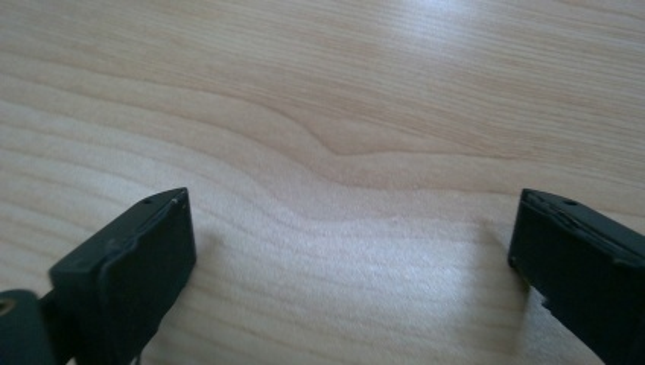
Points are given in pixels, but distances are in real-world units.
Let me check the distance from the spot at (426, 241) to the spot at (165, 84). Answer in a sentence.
I'd say 110 mm.
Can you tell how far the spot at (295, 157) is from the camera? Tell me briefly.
112 mm.
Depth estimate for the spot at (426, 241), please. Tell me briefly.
99 mm.
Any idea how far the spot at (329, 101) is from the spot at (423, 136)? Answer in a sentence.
I get 36 mm.
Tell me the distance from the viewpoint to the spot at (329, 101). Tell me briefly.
Close to 122 mm.
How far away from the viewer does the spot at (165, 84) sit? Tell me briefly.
125 mm or so.
